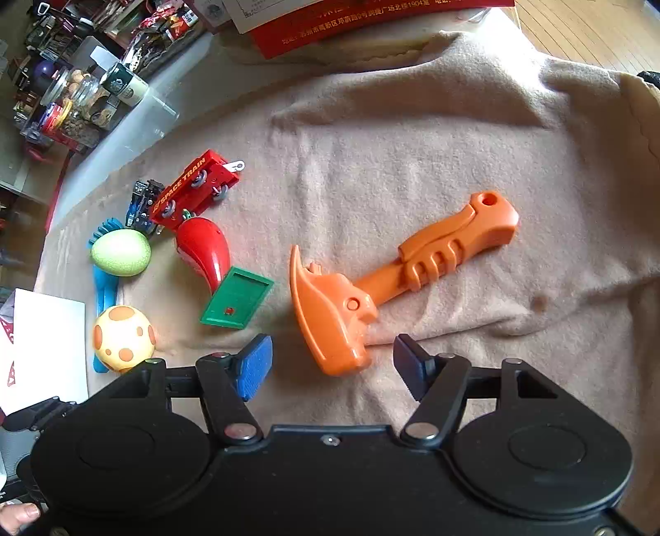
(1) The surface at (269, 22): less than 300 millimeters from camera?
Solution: Yes
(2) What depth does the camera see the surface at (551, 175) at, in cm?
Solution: 15.0 centimeters
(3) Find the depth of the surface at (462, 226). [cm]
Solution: 14.6 centimeters
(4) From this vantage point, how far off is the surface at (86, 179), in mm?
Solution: 403 millimeters
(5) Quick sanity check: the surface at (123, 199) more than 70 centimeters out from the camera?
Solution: No
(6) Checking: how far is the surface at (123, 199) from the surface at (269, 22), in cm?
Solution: 27.0 centimeters
